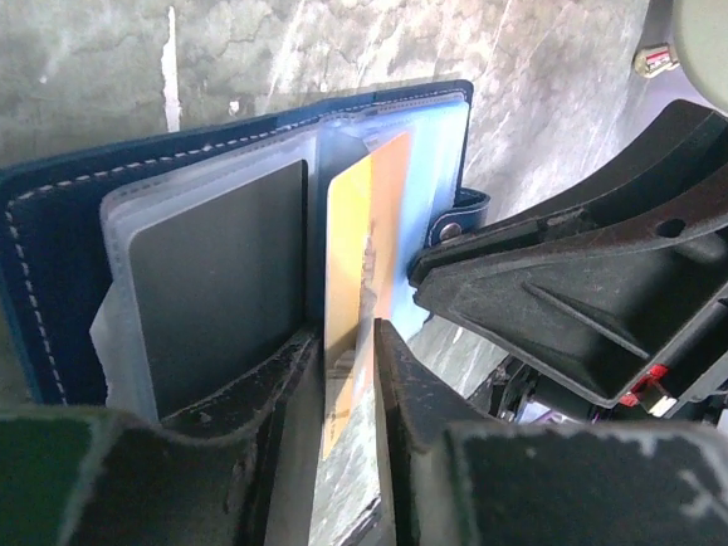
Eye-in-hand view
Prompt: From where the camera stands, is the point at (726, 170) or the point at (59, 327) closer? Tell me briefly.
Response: It's the point at (59, 327).

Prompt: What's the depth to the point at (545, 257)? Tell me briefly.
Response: 154 millimetres from the camera.

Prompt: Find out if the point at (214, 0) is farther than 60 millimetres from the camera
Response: yes

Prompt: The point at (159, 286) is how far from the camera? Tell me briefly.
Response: About 87 millimetres.

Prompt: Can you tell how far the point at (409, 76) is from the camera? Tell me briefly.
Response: The depth is 154 millimetres.

